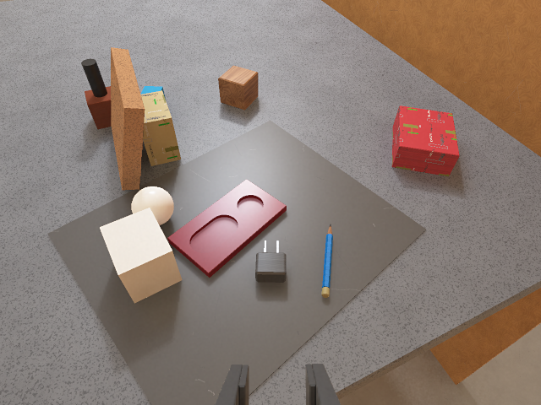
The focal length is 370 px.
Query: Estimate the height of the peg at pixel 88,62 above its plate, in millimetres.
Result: 45 millimetres
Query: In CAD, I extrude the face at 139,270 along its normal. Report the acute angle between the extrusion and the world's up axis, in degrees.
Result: 89 deg
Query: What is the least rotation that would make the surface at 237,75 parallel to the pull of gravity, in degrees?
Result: 90 deg
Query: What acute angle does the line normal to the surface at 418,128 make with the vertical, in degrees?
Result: 0 deg
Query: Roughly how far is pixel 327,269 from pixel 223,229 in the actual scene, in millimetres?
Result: 118 millimetres
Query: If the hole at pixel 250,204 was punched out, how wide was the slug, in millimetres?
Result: 30 millimetres
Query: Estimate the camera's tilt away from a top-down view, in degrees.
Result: 42 deg
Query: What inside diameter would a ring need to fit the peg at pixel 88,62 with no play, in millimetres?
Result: 18 millimetres
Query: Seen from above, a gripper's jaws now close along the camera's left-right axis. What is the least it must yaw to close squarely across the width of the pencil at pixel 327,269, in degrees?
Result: 9 deg
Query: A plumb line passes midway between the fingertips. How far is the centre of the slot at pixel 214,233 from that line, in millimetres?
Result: 206 millimetres
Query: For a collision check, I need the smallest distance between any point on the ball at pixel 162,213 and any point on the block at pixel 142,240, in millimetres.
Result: 7 millimetres
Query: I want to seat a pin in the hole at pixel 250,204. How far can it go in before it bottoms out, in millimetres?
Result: 5 millimetres
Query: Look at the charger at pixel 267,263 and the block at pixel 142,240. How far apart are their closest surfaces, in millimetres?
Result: 72 millimetres
